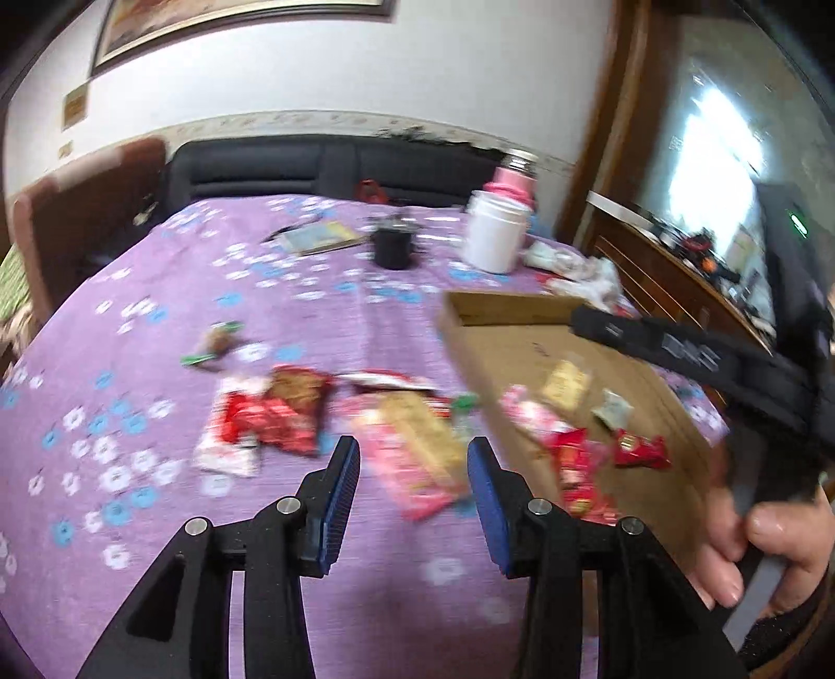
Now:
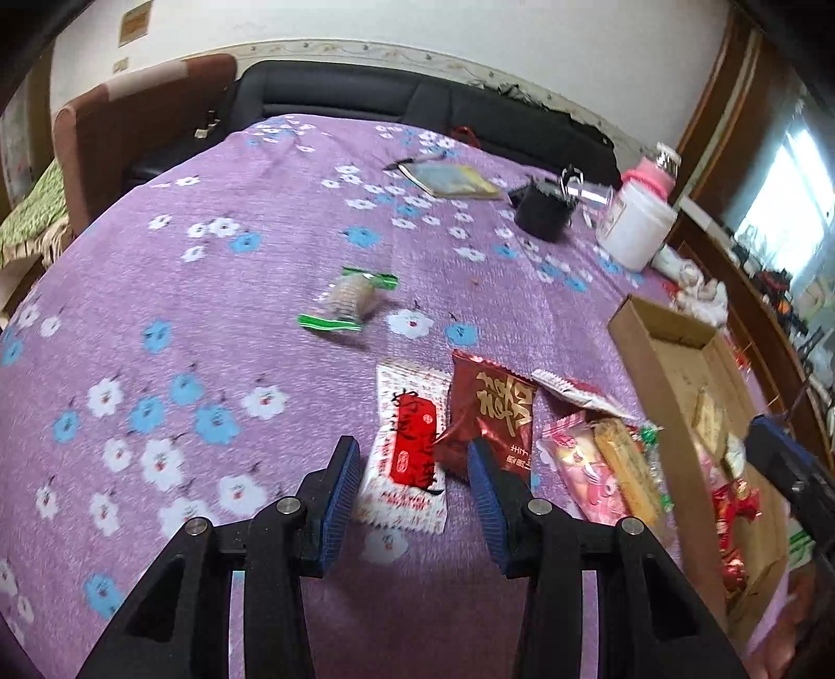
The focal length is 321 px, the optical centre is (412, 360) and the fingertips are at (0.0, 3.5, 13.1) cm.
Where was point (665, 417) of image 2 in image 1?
[478, 385]
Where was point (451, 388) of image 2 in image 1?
[267, 387]
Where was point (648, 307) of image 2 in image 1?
[481, 299]
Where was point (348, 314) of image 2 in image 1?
[206, 353]
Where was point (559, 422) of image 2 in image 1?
[350, 400]
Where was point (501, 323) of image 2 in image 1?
[324, 340]
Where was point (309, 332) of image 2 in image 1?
[189, 367]
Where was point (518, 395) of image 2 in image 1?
[307, 384]
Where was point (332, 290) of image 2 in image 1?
[201, 338]
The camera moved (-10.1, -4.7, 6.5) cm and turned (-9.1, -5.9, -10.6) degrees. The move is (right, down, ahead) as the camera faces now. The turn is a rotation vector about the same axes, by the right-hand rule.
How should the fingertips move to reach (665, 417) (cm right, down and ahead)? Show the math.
In image 1: (478, 385)
Lens distortion: too large to triangulate
Depth by eye ≈ 16.7 cm
Right of the camera ≈ 17.3 cm
Down from the camera ≈ 3.9 cm
From the fingertips = (right, down, depth) - fingertips = (17.3, 3.9, 16.7) - (0.0, 3.5, 13.1) = (17.3, 0.4, 3.6) cm
Would closing now pinch that exact spot? no
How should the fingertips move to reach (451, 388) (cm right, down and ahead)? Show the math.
In image 1: (267, 387)
Lens distortion: too large to triangulate
Depth by eye ≈ 14.6 cm
Right of the camera = (x - centre x) · depth / focal length = (451 - 412) · 14.6 / 321 = 1.8 cm
Down from the camera = (y - centre y) · depth / focal length = (388 - 360) · 14.6 / 321 = 1.3 cm
From the fingertips = (right, down, depth) - fingertips = (1.8, 1.3, 14.6) - (0.0, 3.5, 13.1) = (1.8, -2.2, 1.5) cm
Would closing now pinch that exact spot? no
